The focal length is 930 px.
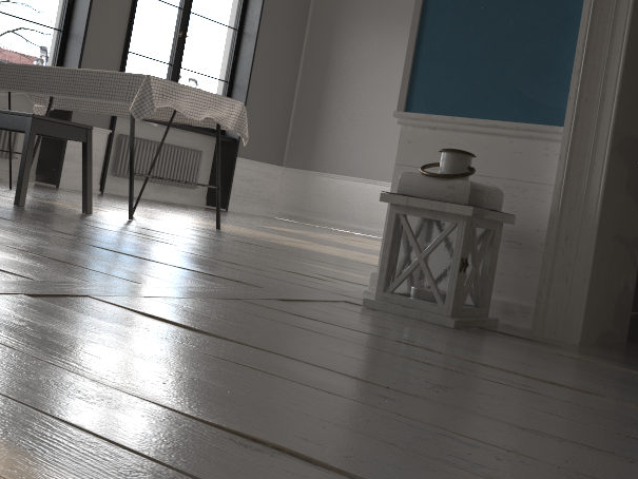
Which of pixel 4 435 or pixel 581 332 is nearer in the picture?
pixel 4 435

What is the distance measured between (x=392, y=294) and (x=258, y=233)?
3.48 meters

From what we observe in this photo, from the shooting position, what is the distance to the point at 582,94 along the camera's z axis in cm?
261

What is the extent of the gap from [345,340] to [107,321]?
51 cm

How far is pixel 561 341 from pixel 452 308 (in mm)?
354

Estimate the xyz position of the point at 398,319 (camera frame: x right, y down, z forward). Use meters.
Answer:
(0.21, 0.21, 2.46)

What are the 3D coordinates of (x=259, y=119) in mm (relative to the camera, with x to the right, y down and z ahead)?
(-661, -1341, 10370)

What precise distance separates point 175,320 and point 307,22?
938 cm

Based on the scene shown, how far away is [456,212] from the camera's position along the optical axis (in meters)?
2.47

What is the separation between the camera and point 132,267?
260 centimetres

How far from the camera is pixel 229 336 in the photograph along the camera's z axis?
5.62 feet

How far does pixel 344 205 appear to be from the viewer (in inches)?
407

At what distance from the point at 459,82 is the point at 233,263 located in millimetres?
1043

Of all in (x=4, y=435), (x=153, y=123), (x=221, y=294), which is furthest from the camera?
(x=153, y=123)

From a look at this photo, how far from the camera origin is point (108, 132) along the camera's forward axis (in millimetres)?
8614

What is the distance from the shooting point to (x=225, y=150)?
10.2 m

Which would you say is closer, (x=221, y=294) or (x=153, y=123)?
(x=221, y=294)

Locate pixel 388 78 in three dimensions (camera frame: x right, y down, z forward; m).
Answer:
(0.76, -1.76, 10.10)

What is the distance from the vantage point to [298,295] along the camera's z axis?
8.51 ft

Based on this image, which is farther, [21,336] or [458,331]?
[458,331]

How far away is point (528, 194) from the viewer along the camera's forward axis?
272 centimetres

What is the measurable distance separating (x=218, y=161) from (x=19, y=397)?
15.1ft

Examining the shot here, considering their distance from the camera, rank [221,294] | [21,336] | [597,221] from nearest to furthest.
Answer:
[21,336] → [221,294] → [597,221]
